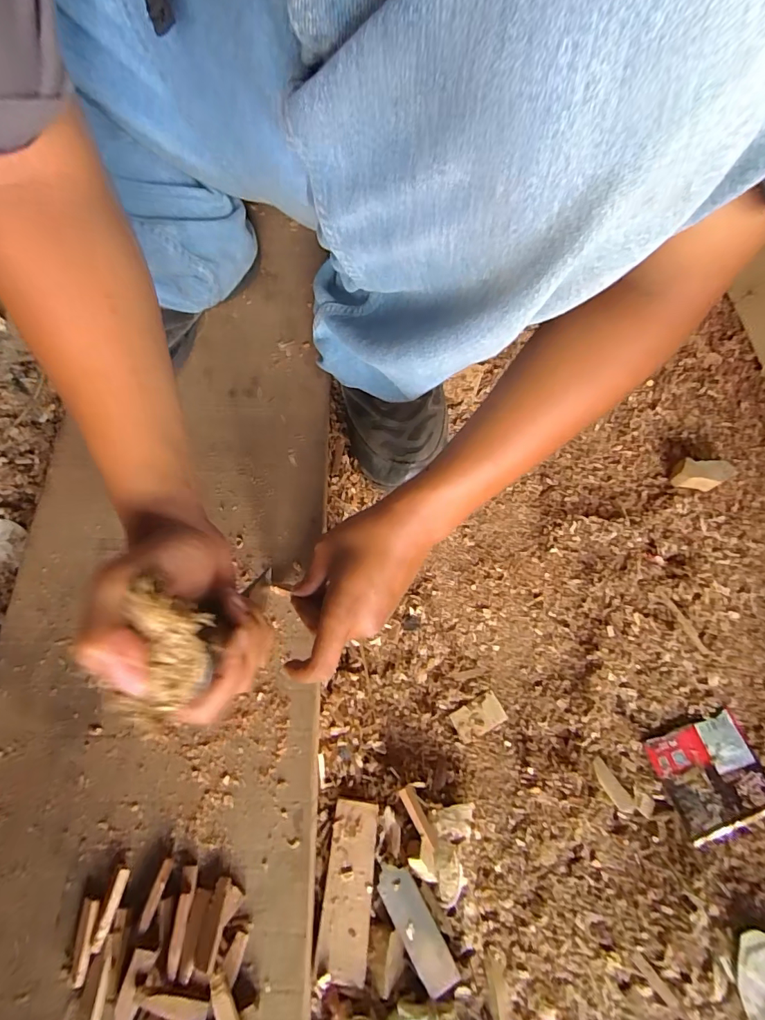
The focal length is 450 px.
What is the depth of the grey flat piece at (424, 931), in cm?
34.1
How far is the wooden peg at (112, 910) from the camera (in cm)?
31.7
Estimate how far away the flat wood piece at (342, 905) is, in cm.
34.7
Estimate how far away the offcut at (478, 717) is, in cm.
41.9
